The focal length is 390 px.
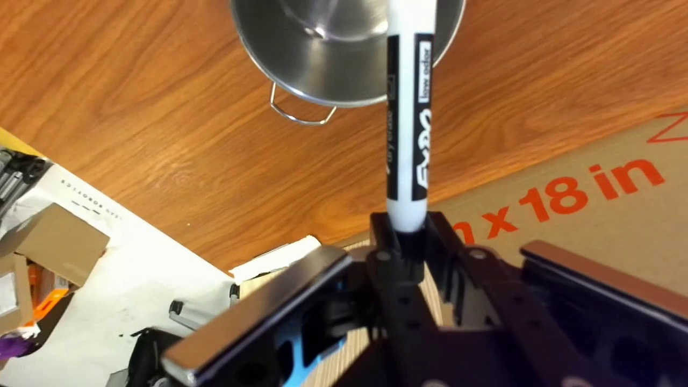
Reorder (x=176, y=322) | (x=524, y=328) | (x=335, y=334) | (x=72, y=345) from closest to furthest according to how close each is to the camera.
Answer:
(x=524, y=328)
(x=335, y=334)
(x=176, y=322)
(x=72, y=345)

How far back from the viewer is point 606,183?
0.264 meters

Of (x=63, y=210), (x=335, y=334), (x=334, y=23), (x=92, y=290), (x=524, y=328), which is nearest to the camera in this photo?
(x=524, y=328)

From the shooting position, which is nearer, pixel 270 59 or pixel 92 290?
pixel 270 59

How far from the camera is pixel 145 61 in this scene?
25.5 cm

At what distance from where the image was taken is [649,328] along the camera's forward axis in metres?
0.097

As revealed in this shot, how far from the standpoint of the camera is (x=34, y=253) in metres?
1.213

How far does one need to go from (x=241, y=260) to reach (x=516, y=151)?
27.9cm

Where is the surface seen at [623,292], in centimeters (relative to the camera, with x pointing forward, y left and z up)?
(10.3, -7.3, -2.5)

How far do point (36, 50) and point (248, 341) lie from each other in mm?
271

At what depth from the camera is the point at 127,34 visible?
0.797 feet

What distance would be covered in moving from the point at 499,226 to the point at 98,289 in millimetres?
1944

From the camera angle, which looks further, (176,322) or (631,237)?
(176,322)

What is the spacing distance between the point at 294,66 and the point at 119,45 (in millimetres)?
133

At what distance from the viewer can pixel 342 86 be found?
7.69 inches

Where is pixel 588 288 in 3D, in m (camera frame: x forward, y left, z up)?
(0.108, -0.067, -0.026)

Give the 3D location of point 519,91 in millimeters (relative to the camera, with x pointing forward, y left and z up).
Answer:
(254, -113, 66)

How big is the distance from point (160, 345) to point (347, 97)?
227.1cm

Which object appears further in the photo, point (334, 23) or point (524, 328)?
point (334, 23)

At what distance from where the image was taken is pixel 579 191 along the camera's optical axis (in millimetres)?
272

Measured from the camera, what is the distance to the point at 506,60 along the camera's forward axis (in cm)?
24.0

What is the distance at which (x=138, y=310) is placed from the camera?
189.7 centimetres

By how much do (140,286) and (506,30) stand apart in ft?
6.115
